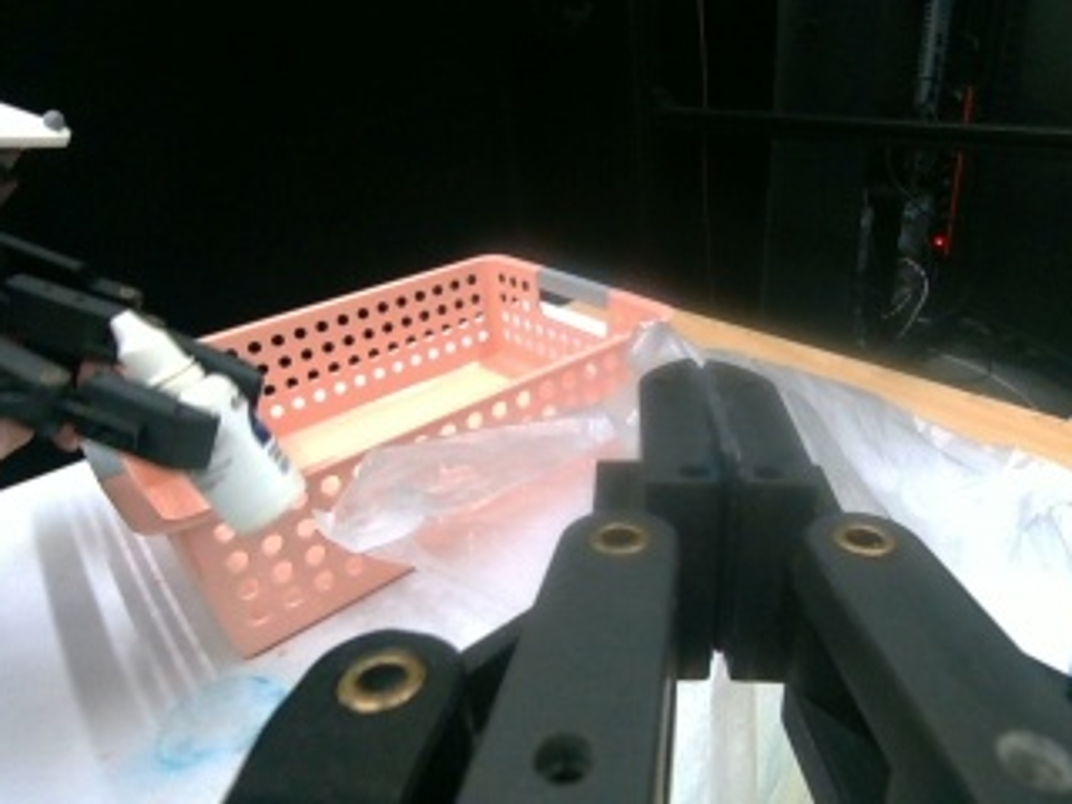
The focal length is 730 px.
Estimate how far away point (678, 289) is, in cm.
160.5
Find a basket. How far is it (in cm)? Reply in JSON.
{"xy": [447, 353], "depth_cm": 56.8}
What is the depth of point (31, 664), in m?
0.332
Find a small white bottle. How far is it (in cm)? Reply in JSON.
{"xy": [249, 480], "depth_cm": 25.5}
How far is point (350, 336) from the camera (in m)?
0.517
